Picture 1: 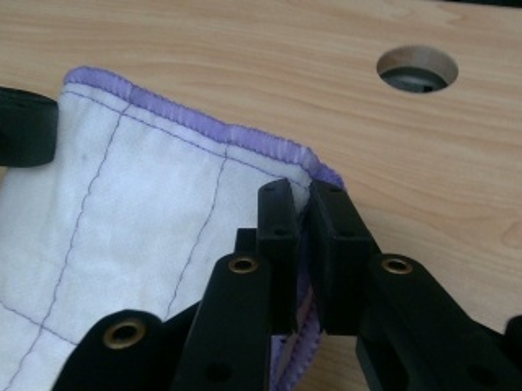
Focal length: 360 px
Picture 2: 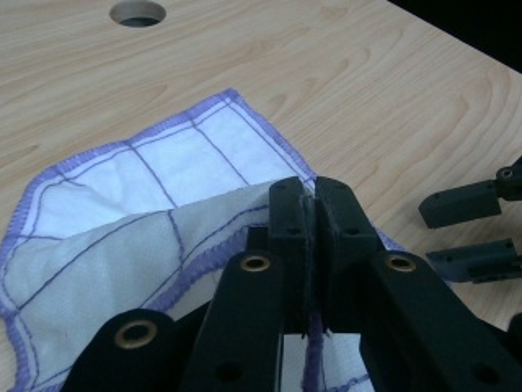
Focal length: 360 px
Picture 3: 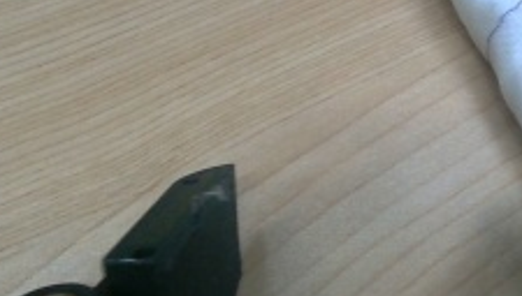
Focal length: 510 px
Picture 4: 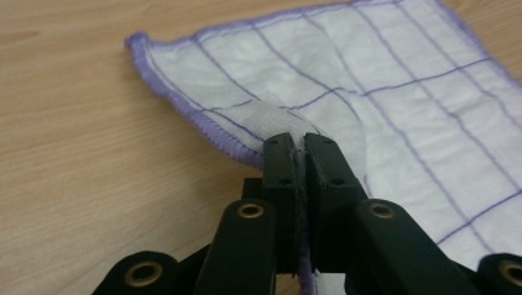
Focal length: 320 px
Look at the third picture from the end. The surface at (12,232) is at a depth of 19.1 cm.
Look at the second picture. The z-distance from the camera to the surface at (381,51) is 33.7 cm.
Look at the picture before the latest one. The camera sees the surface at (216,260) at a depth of 8.1 cm.
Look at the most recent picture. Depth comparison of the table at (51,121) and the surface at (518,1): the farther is the surface at (518,1).
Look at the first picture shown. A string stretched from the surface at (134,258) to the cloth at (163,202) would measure 1.9 cm.
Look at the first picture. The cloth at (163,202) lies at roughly 11.2 cm from the camera.
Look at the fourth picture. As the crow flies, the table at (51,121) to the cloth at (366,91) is 18.3 cm.
